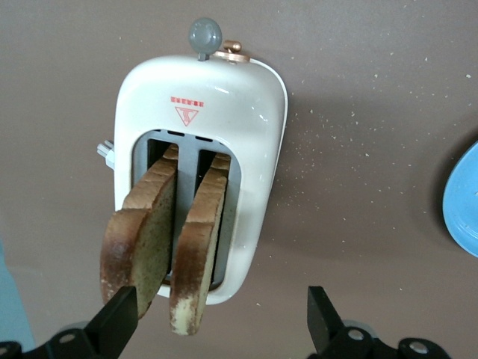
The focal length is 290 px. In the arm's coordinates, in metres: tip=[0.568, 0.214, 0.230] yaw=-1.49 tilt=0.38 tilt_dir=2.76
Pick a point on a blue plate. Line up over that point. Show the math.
Blue plate: pixel (460, 197)
Going straight down, the gripper lands at: (245, 221)
Offset right in the picture ≈ 0.238 m
Offset up in the picture ≈ -0.041 m, ignoring height (the point only appears above the landing spot because of the viewpoint)
Picture right, in the arm's axes = (cos(yaw), sin(yaw)) = (cos(-1.49), sin(-1.49)) = (0.081, -0.997)
Picture up, in the arm's axes = (-sin(yaw), cos(yaw)) = (0.997, 0.081)
Move = offset right * picture right + offset up * picture up = 0.238 * (0.081, -0.997) + (-0.041) * (0.997, 0.081) = (-0.022, -0.241) m
Goal = tip + move = (0.568, 0.214) + (-0.022, -0.241) = (0.546, -0.027) m
Length of the move = sqrt((-0.022)^2 + (-0.241)^2) = 0.242 m
Lined up to begin with (within 0.02 m)? 0.242 >= 0.02, so no
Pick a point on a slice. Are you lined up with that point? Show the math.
Slice: pixel (193, 265)
Going straight down, the gripper lands at: (245, 221)
Offset right in the picture ≈ -0.019 m
Offset up in the picture ≈ 0.011 m, ignoring height (the point only appears below the landing spot because of the viewpoint)
Picture right, in the arm's axes = (cos(yaw), sin(yaw)) = (cos(-1.49), sin(-1.49)) = (0.081, -0.997)
Picture up, in the arm's axes = (-sin(yaw), cos(yaw)) = (0.997, 0.081)
Move = offset right * picture right + offset up * picture up = -0.019 * (0.081, -0.997) + 0.011 * (0.997, 0.081) = (0.009, 0.020) m
Goal = tip + move = (0.568, 0.214) + (0.009, 0.020) = (0.577, 0.234) m
Length of the move = sqrt(0.009^2 + 0.020^2) = 0.022 m
Lined up (within 0.02 m)? 0.022 >= 0.02, so no
